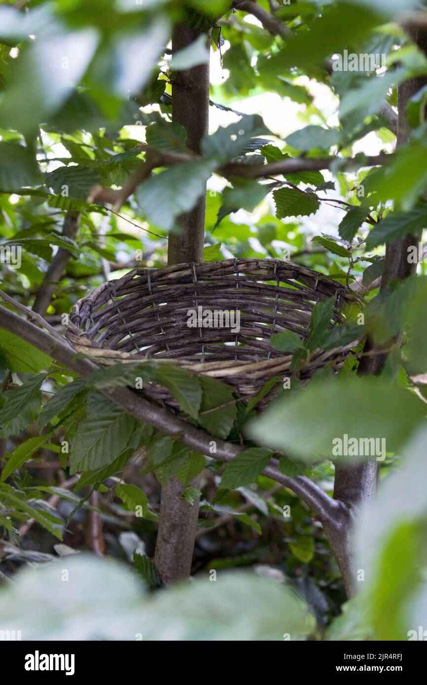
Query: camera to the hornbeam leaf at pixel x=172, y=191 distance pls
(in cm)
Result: 74.9 cm.
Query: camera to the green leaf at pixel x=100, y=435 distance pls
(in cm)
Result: 104.0 cm.
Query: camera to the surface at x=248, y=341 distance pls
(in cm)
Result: 148.3 cm.
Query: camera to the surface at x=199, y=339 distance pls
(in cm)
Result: 146.7 cm.
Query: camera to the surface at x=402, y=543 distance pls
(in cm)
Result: 59.4 cm.
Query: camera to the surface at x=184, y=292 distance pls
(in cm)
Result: 136.2 cm.
